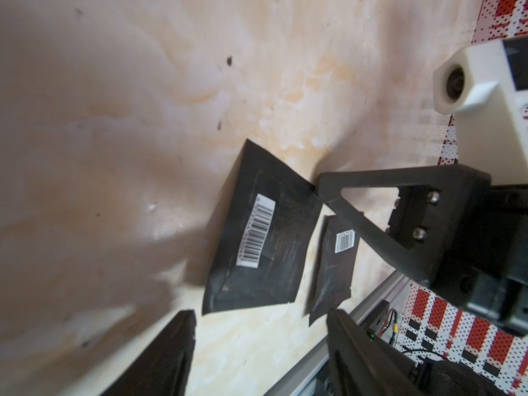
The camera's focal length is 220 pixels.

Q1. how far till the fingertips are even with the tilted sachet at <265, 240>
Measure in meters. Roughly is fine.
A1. It's 0.04 m.

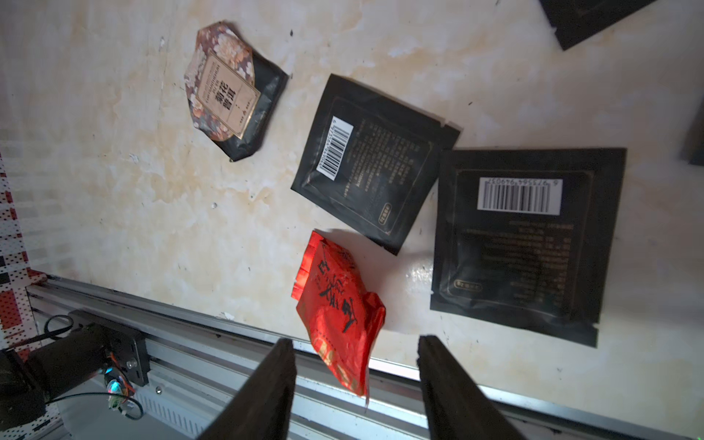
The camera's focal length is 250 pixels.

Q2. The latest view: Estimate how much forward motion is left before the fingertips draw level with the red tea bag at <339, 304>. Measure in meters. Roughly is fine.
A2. About 0.04 m.

